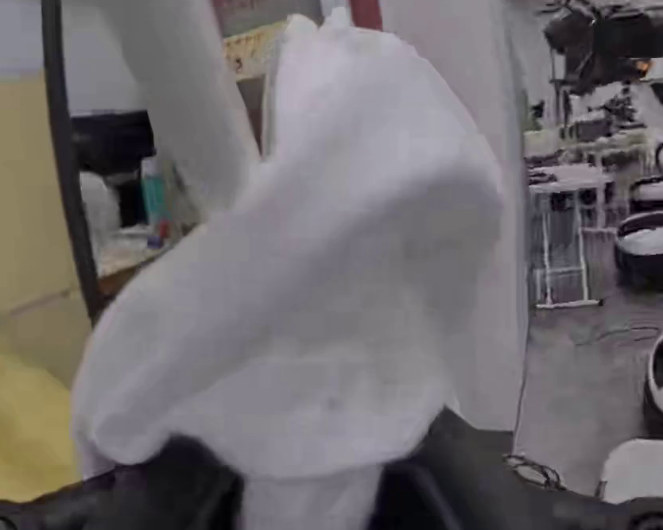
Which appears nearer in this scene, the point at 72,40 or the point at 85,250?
the point at 85,250

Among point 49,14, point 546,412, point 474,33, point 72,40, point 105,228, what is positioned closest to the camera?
point 49,14

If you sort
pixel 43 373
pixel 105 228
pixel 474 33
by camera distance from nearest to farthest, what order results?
1. pixel 43 373
2. pixel 474 33
3. pixel 105 228

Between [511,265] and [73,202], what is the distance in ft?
3.43

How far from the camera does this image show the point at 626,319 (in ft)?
6.14

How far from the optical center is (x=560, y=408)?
1.45m

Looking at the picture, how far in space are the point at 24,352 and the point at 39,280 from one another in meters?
0.21

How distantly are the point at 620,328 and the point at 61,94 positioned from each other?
220.3cm

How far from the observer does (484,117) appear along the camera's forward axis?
3.393ft

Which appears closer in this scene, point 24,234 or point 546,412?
point 24,234

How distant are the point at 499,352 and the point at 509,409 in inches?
8.31

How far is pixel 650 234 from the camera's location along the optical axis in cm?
203.0

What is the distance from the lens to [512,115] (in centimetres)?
105.3

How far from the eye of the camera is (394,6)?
101.6cm

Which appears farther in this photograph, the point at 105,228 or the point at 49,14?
the point at 105,228

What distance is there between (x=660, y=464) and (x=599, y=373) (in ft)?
2.91

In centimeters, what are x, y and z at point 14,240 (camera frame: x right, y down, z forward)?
(-84.8, -2.2, 102.4)

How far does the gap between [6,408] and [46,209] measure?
2.233 ft

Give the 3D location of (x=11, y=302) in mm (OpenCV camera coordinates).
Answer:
(-850, 146, 1025)

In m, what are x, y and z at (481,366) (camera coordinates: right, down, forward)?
(0.432, 0.311, 1.272)

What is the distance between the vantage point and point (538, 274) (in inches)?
99.97

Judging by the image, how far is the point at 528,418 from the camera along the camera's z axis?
4.746ft

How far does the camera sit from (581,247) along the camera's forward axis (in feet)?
8.72
